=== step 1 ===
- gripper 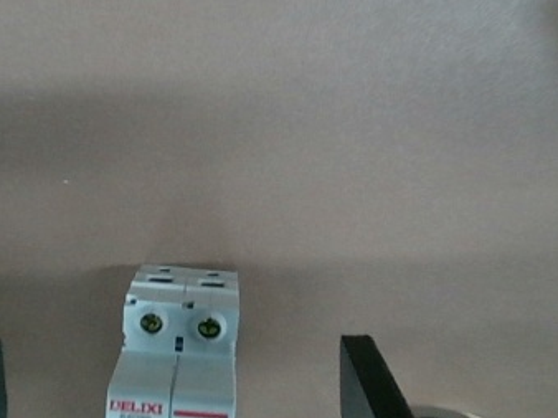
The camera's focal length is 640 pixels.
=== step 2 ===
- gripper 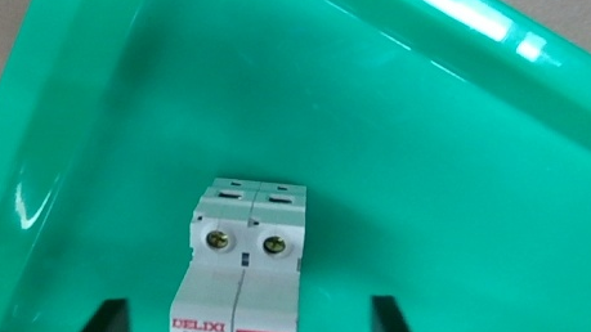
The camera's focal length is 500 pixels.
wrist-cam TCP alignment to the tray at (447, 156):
right 0.07 meters, then up 0.05 meters
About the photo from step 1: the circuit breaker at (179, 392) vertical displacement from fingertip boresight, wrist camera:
down 0.02 meters
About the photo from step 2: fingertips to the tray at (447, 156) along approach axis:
0.03 meters
